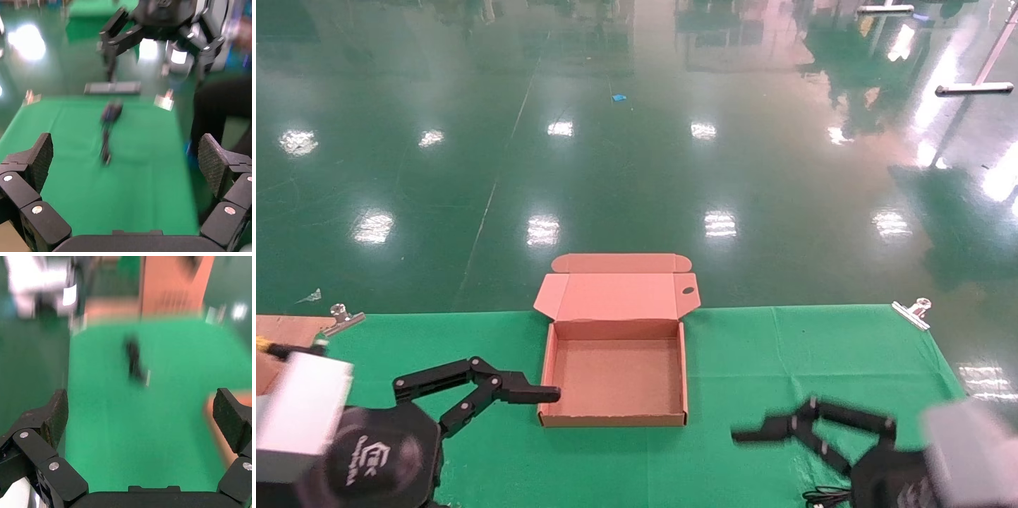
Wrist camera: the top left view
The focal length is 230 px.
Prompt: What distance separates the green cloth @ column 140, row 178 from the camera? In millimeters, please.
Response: Approximately 581 millimeters

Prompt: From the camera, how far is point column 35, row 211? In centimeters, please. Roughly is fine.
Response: Approximately 8 centimeters

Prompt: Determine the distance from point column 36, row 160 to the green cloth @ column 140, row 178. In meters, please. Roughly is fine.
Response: Approximately 0.48 meters

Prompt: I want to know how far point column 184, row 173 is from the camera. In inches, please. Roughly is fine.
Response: Approximately 23 inches

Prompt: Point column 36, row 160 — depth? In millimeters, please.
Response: Approximately 122 millimeters

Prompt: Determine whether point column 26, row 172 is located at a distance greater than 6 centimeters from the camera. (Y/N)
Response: Y

